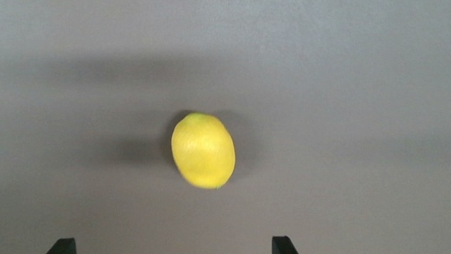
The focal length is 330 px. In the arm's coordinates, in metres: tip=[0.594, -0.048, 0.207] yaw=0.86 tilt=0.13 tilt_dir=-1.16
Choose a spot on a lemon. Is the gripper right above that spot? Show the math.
Lemon: at (204, 149)
Where the gripper would land: (192, 146)
Offset right in the picture ≈ 0.011 m
Offset up in the picture ≈ -0.002 m
Picture right, in the arm's axes = (cos(yaw), sin(yaw)) = (cos(0.86), sin(0.86)) = (0.652, 0.758)
Picture up, in the arm's axes = (-sin(yaw), cos(yaw)) = (-0.758, 0.652)
Move = offset right × picture right + offset up × picture up = 0.011 × (0.652, 0.758) + (-0.002) × (-0.758, 0.652) = (0.009, 0.007) m
Target = tip + move = (0.594, -0.048) + (0.009, 0.007) = (0.603, -0.041) m
Distance to move = √(0.009² + 0.007²) = 0.011 m
Lined up (within 0.02 m)? 0.011 < 0.02, so yes
